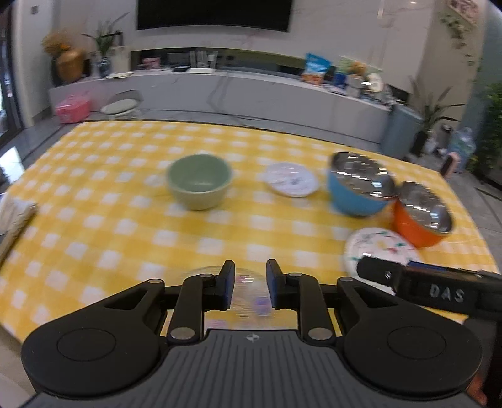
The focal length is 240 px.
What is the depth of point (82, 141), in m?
0.46
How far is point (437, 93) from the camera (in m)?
1.42
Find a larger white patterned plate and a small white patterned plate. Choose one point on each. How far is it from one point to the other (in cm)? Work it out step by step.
Larger white patterned plate: pixel (381, 247), depth ≈ 31.2 cm
Small white patterned plate: pixel (291, 179), depth ≈ 41.3 cm
Difference across the image ≈ 16.7 cm
Depth difference = 41.3 − 31.2 = 10.1 cm
Total distance = √(difference across the image² + depth difference²) = √(16.7² + 10.1²) = 19.5 cm
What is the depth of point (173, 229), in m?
0.30
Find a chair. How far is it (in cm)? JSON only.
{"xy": [120, 104], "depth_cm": 120.5}
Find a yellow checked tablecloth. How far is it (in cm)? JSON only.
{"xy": [125, 219], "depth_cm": 30.1}
